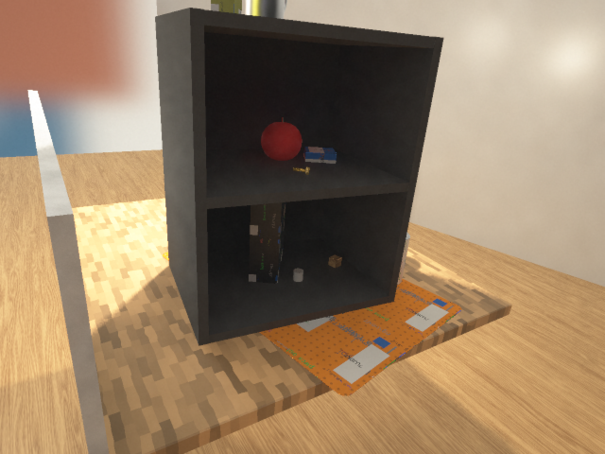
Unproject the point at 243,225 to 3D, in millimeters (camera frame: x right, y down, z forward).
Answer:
(-144, -3, 1011)

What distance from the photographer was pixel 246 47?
85.5cm

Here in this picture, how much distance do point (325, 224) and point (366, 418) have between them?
0.884 metres

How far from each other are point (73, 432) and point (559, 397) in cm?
188.8

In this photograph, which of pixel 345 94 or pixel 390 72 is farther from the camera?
pixel 345 94

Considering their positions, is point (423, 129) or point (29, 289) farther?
point (29, 289)

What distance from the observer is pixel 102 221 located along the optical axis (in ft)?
3.816

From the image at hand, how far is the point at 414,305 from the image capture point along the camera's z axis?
2.891 ft

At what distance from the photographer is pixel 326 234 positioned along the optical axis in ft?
3.594

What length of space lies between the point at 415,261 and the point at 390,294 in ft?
0.775

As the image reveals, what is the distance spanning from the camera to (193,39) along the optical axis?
528mm

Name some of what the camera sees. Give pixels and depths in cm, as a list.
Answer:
- box (319,155): 86.3 cm

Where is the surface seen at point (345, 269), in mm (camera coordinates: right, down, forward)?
(101, 99, 974)

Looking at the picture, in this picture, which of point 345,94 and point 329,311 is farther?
point 345,94

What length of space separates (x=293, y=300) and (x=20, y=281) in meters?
2.065

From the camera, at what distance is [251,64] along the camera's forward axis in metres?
0.874

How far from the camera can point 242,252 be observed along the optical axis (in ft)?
3.330

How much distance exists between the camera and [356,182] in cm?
75.7
